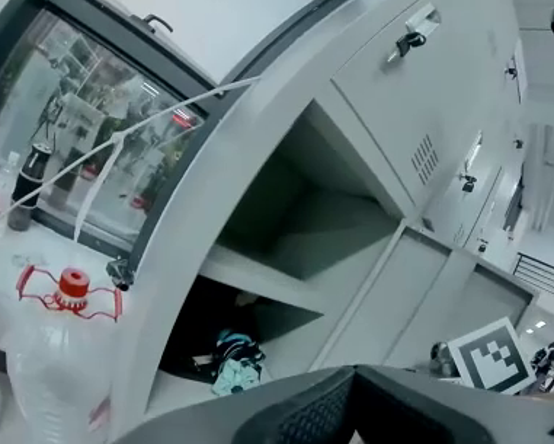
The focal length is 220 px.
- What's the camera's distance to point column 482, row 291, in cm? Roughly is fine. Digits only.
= 22
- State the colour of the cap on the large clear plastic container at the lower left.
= The cap is red.
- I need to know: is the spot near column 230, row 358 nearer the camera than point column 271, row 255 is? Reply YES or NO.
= YES
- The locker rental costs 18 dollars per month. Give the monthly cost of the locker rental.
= The locker rental costs 18 dollars per month.
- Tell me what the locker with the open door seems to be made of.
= Painted metal
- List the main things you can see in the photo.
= Lockers, keys, a window, a dark bottle, a large plastic container, a black-and-white square marker
